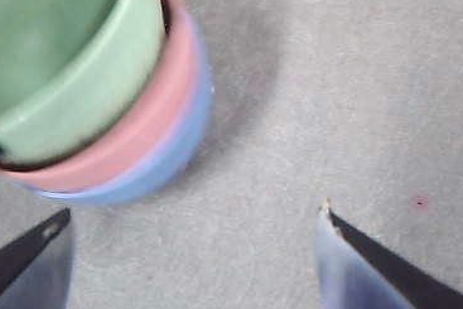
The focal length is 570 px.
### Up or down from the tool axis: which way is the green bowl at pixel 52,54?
Down.

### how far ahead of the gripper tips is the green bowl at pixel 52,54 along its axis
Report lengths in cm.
24.2 cm.

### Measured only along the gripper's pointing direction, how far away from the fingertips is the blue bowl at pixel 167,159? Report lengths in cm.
15.8 cm.

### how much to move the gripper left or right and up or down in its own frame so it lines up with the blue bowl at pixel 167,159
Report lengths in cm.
Left by 1.5 cm / down by 6.0 cm.

